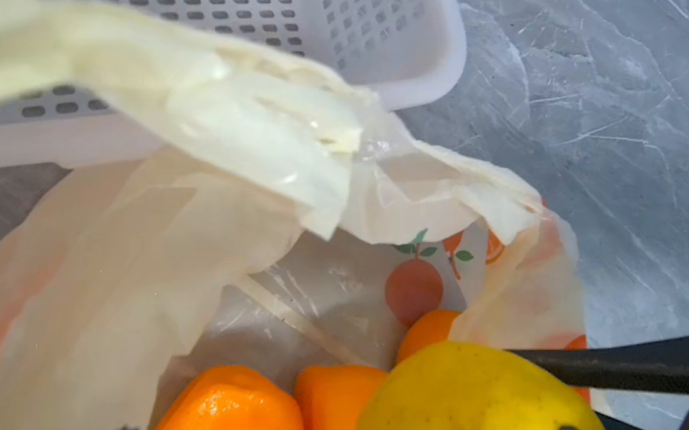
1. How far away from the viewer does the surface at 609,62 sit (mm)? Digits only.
494
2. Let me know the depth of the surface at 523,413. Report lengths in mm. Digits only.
135
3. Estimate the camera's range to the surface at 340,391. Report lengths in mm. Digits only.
261
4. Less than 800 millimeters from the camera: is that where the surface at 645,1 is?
yes
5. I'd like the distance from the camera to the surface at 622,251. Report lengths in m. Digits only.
0.457
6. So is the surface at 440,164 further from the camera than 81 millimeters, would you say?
yes
